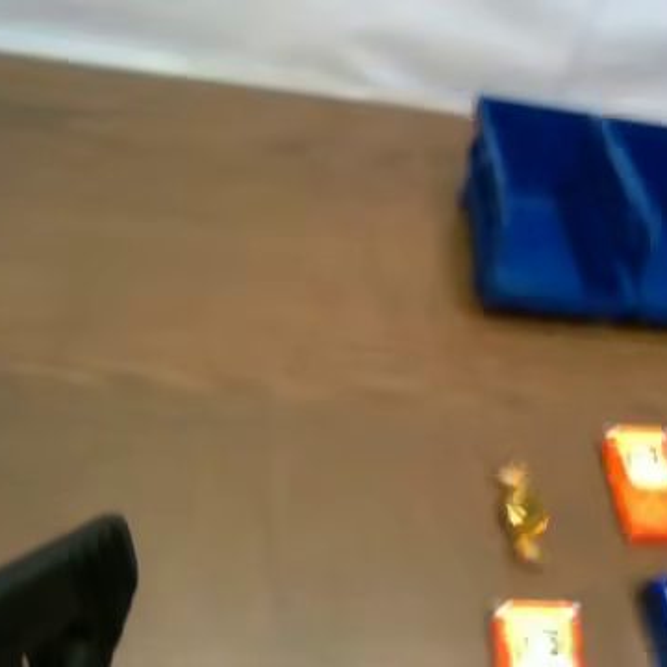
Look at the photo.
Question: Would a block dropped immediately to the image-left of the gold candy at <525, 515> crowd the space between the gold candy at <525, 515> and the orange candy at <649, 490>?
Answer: No.

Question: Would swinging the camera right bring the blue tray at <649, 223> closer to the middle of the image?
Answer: Yes.

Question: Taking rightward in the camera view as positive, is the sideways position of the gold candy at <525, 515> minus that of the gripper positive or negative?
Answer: Positive.

